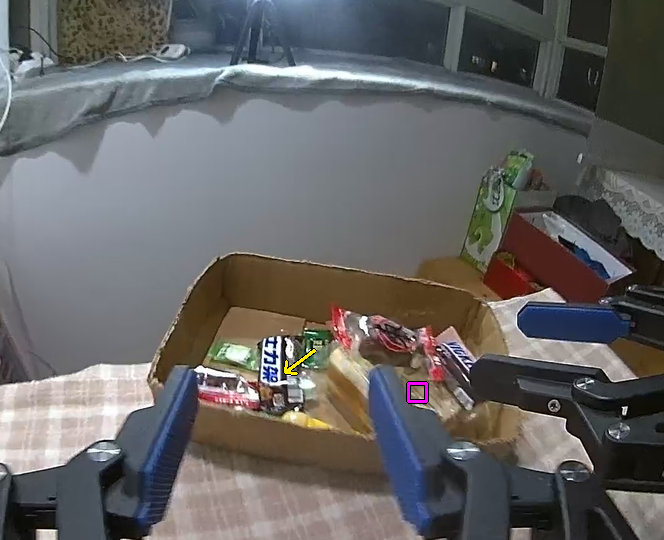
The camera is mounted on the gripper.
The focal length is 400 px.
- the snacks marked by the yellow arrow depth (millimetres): 301
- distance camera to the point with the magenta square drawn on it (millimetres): 287
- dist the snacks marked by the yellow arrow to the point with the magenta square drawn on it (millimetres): 103
